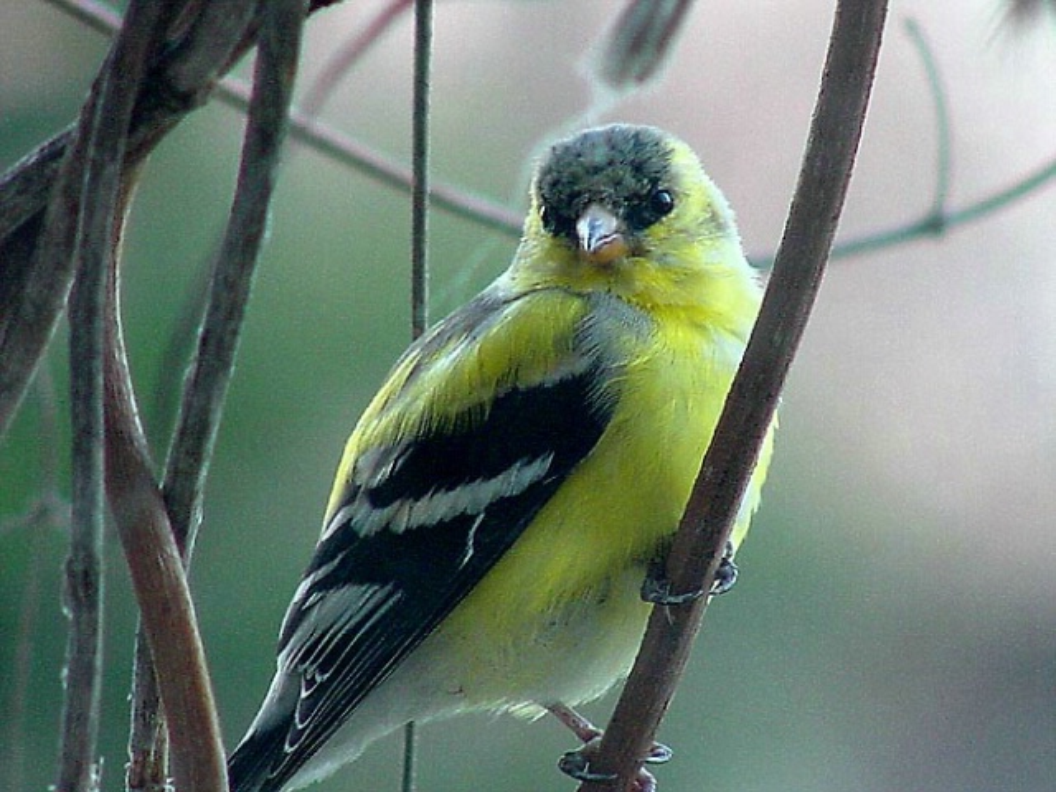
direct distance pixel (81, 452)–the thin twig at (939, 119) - 13 centimeters.
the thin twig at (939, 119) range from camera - 25 centimeters.
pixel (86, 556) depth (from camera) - 15 centimeters.
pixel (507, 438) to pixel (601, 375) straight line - 1 centimeter.
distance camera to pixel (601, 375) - 23 centimeters.
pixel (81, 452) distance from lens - 15 centimeters.
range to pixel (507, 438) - 23 centimeters.
